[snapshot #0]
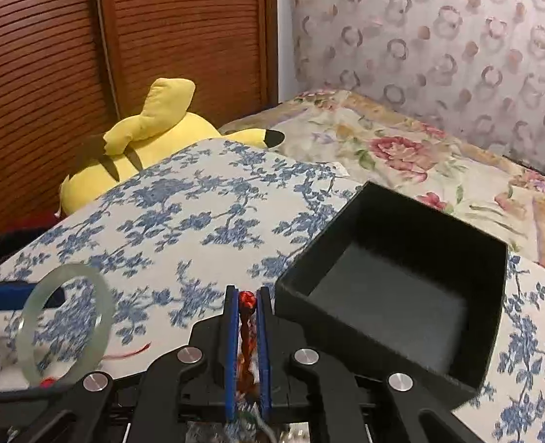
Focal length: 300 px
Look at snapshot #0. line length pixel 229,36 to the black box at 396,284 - 109.8 cm.
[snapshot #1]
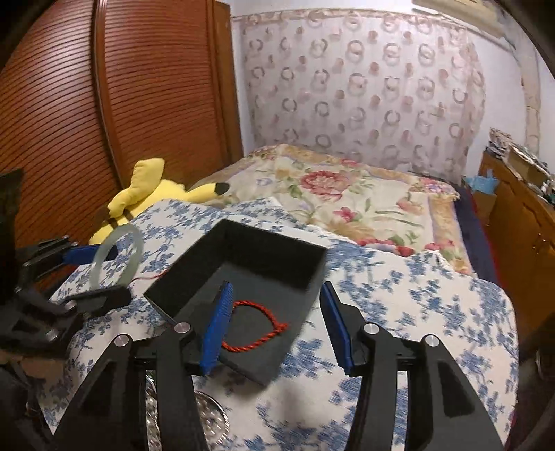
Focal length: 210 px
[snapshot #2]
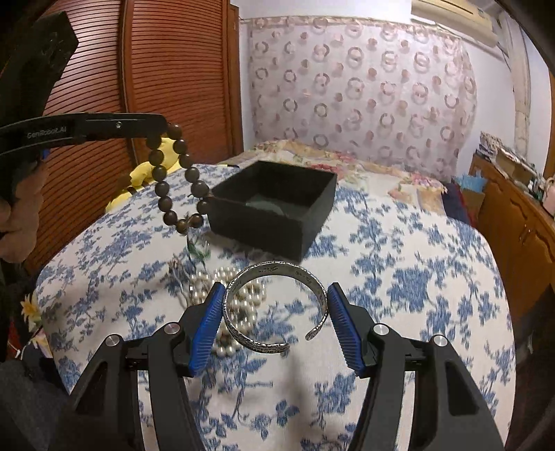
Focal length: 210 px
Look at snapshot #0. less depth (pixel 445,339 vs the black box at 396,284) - Pixel 445,339.
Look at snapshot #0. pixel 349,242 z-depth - 25.3 cm.
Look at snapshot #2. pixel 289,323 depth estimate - 17.2 cm.
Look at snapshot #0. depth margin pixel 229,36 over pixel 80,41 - 40.7 cm.
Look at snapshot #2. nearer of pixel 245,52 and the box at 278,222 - The box at 278,222.
